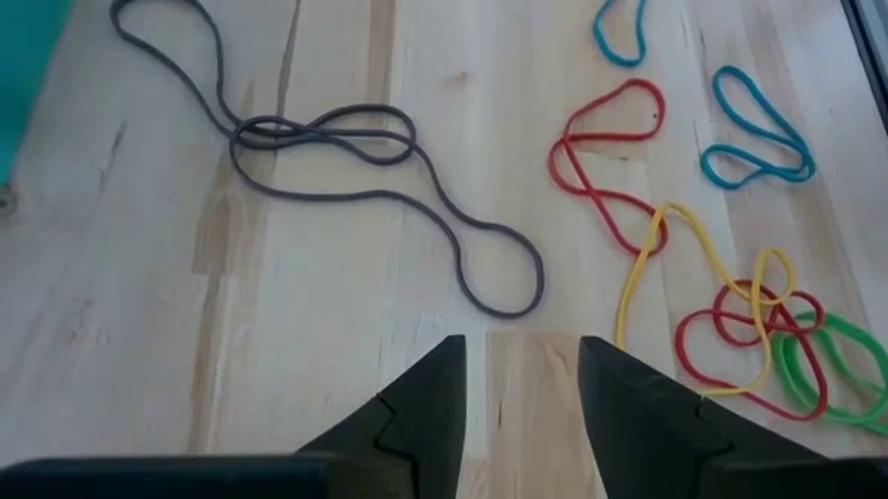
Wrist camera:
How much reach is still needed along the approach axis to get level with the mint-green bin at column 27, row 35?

90 mm.

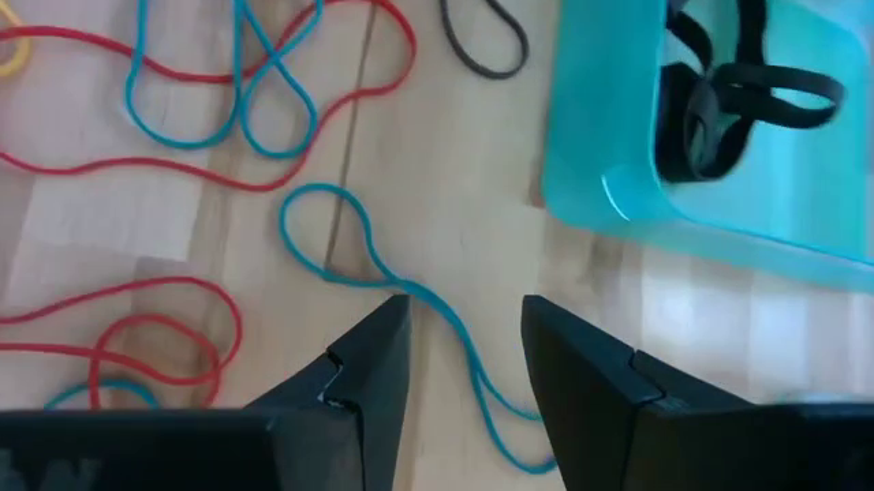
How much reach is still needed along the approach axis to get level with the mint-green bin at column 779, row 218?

140 mm.

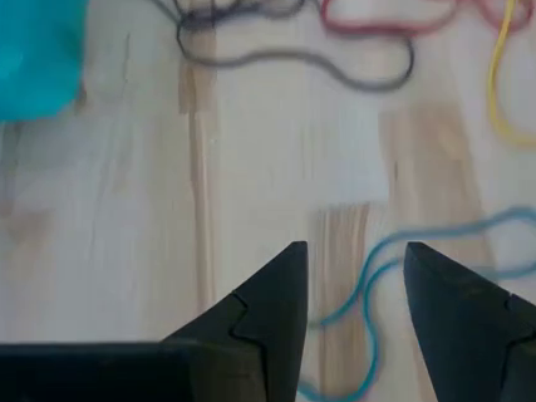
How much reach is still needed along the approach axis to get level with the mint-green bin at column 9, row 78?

104 mm.

